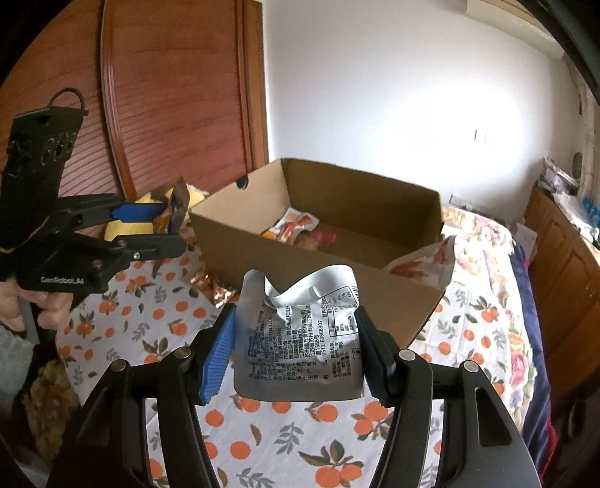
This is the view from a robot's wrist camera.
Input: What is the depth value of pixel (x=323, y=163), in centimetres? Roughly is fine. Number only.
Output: 40
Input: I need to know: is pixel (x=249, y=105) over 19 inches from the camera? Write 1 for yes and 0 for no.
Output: 1
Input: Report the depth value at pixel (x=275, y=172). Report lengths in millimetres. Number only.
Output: 421
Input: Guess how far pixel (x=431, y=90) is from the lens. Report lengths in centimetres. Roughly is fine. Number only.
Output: 120
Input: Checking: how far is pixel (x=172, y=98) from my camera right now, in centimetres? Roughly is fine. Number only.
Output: 65
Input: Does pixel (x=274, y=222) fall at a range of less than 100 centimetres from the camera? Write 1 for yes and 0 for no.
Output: 1
